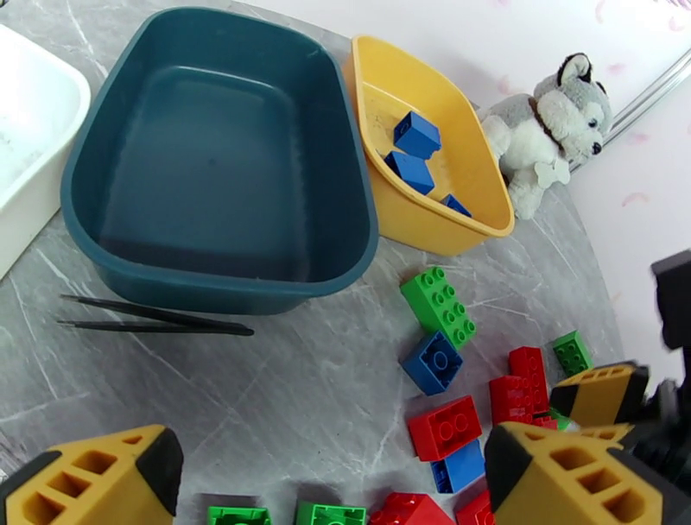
1. Which is farther from the robot gripper's fingertips: the blue brick at x=433, y=363, or the yellow tray at x=389, y=83?
The yellow tray
2. Would moving right or moving left take the gripper toward the plush husky?
Right
3. With the plush husky as the fixed target, is the red lego at x=442, y=431 moved down or up in the image?
Up
4. Along the horizontal axis of the image, is the red lego at x=442, y=431 left or right of the plush husky?
Left
5. would the yellow tray at x=389, y=83 travel farther from the camera or closer to it on its way to the red lego at x=442, y=431?
Closer
6. If the plush husky stays put, does the red lego at x=442, y=431 need a nudge closer to the camera or farther from the camera to meet it?
Farther
